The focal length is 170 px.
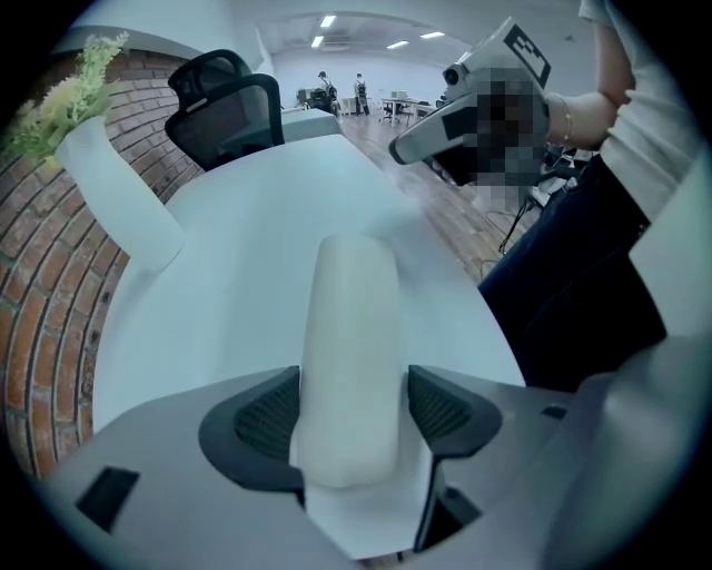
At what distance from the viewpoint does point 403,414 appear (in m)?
0.082

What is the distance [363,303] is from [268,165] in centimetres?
42.7

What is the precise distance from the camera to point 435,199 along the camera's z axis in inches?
60.27

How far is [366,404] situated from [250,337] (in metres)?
0.108

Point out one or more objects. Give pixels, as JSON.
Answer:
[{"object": "white glasses case", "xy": [356, 302]}]

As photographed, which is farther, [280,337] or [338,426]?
[280,337]

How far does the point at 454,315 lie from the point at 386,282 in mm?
69

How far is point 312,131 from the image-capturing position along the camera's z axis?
2.829ft

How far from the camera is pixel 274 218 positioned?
0.681 ft

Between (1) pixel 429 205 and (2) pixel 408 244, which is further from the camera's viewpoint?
(1) pixel 429 205

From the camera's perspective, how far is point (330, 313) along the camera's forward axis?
105mm

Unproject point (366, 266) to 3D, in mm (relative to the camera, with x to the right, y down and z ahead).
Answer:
(7, -12, 120)

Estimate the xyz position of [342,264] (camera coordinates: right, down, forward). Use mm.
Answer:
(-11, -14, 119)

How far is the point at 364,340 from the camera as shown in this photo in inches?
3.84

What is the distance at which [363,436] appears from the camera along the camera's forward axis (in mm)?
69

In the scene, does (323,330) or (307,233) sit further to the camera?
(307,233)

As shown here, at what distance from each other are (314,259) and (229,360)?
121mm

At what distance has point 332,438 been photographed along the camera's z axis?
0.068 metres
